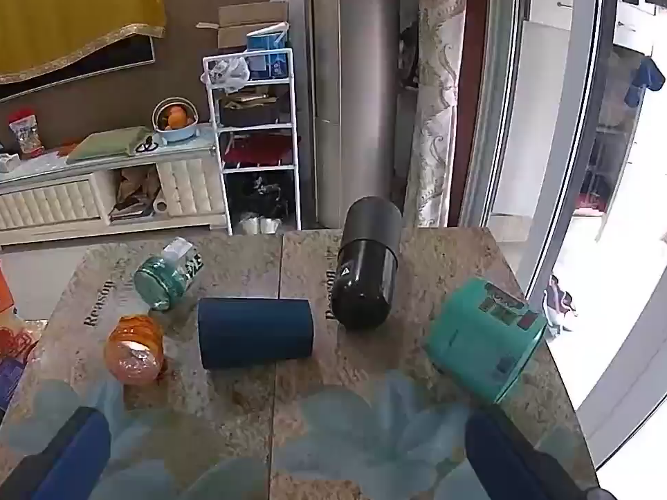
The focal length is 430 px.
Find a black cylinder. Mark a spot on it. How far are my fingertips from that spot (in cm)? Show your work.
Where the fingertips would meet: pixel (294, 404), depth ≈ 12.9 cm
Black cylinder: pixel (360, 301), depth ≈ 45.0 cm
Ahead = object depth − fingertip depth = 45.0 − 12.9 = 32.1 cm
Right of the fingertips ≈ 7.4 cm
Down from the fingertips ≈ -2.2 cm
Total distance = √(ahead² + right² + down²) = √(32.1² + 7.4² + (-2.2)²) = 33.0 cm
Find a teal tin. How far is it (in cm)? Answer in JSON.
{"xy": [483, 335], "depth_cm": 35.1}
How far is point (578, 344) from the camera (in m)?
1.307
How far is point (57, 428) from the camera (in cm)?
39.9
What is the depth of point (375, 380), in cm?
43.3
